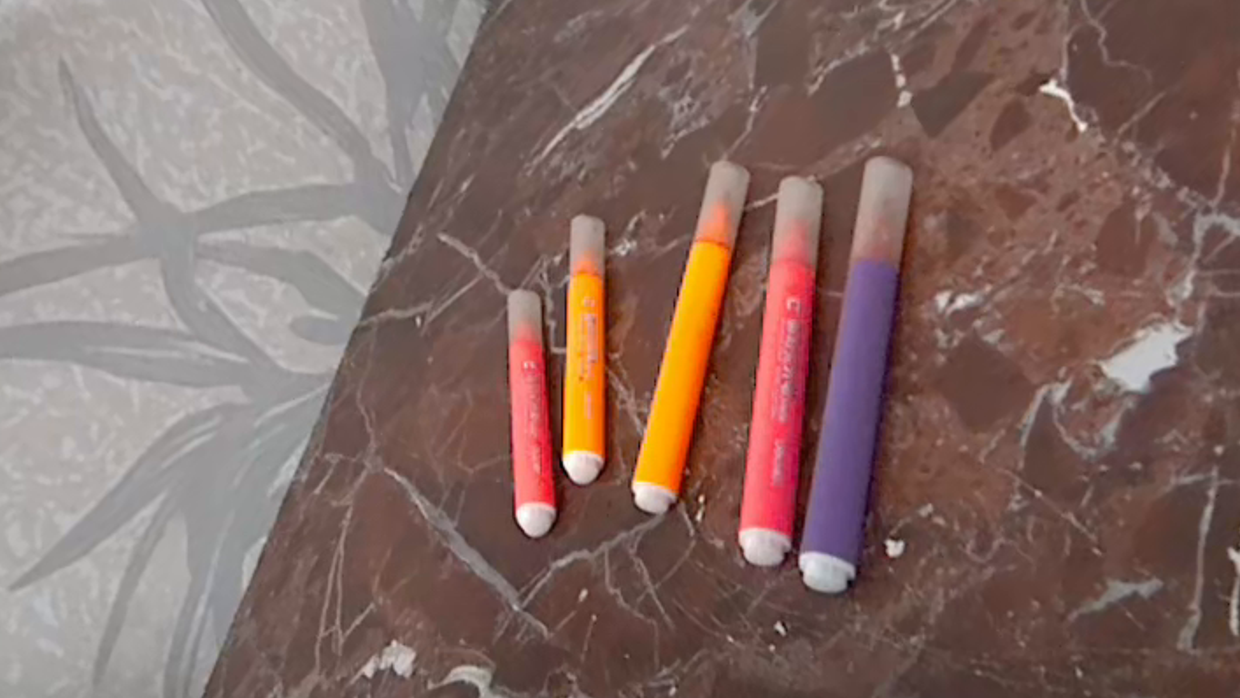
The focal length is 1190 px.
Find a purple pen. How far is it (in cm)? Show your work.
Pixel: (883, 213)
Edge pixels: (823, 592), (894, 161)
Size in the image = sqrt((894 - 823)^2 + (592 - 161)^2) = 437 px
True size: about 13.4 cm
Distance from the camera = focal length * true size / size in the image = 1190 * 13.4 / 437 = 36.5 cm
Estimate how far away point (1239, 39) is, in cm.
30.6
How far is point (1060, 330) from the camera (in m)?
0.309
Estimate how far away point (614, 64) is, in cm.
62.1
